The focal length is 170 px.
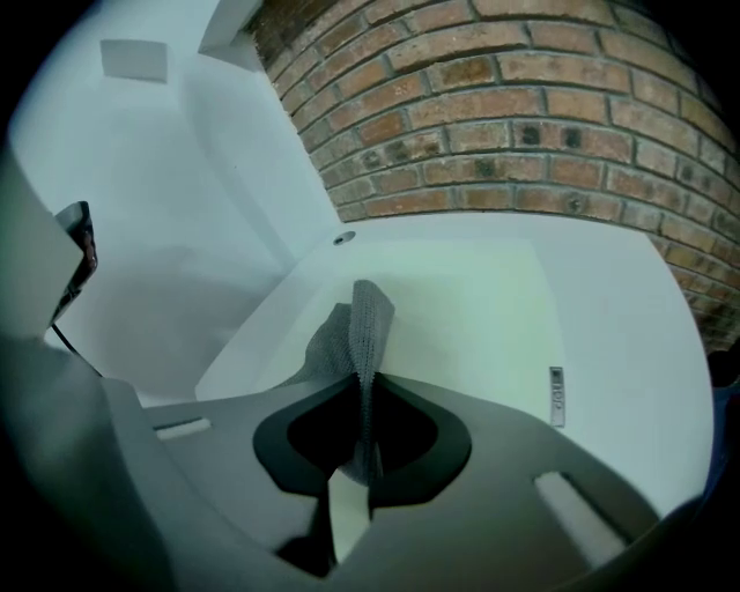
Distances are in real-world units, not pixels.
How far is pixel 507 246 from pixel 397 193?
0.277 meters

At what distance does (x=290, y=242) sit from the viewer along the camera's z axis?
1.470 feet

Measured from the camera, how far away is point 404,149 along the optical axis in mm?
301

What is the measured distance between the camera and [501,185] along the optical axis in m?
0.259

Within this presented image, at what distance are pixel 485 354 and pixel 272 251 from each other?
0.486 m

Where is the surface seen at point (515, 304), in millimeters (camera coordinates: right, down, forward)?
(170, 16, 169)

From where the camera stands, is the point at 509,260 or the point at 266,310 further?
the point at 266,310

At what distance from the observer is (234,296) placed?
1.173ft

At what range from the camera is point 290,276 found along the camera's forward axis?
0.420 metres

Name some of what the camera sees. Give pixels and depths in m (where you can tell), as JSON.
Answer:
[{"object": "flat cream board", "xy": [463, 311], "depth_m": 0.192}, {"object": "grey cloth", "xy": [368, 328]}]

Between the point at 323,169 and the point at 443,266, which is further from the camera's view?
the point at 323,169

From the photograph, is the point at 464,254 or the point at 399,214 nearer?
the point at 464,254

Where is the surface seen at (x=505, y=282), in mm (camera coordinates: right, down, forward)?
(177, -11, 193)

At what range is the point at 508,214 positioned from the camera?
0.933ft

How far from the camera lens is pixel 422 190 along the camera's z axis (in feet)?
1.157

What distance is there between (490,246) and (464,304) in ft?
0.425

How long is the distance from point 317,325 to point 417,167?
1.224 ft

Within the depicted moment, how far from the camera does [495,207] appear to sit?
295 mm
